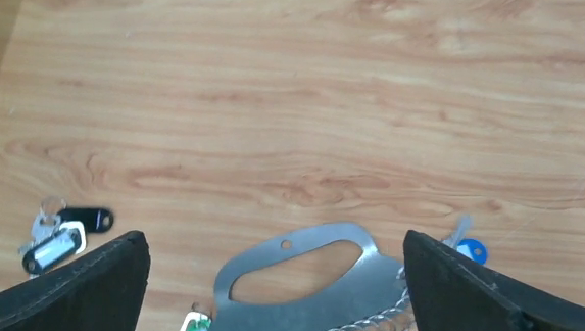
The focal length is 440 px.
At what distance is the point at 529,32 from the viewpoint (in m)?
0.395

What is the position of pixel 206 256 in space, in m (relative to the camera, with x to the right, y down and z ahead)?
(-0.065, 0.070, 0.328)

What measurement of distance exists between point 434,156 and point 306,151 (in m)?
0.101

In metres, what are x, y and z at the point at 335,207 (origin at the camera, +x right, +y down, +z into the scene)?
(0.033, 0.033, 0.339)

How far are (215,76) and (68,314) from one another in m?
0.320

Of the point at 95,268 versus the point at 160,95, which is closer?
the point at 95,268

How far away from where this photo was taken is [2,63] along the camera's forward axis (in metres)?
0.404

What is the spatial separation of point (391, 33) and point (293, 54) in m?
0.089

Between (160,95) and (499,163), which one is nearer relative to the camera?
(499,163)

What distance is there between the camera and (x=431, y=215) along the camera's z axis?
0.335 metres

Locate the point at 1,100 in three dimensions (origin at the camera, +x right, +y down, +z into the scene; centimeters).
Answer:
(-26.4, -5.9, 38.9)

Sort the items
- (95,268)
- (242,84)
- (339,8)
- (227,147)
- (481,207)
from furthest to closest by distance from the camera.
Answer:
(339,8), (242,84), (227,147), (481,207), (95,268)

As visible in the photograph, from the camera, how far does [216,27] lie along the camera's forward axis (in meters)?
0.410

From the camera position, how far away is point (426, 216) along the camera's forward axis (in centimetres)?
33.4

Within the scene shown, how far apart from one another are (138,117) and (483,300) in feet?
1.119

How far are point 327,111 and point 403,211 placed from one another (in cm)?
10.4

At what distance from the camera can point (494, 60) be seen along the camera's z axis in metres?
0.384

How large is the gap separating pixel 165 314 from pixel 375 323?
5.95 inches

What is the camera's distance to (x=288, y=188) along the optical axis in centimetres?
34.7

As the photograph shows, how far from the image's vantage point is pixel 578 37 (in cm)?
39.1

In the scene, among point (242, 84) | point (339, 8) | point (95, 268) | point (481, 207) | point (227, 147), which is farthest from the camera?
point (339, 8)

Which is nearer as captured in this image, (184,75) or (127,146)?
(127,146)

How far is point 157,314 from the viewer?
1.026 ft
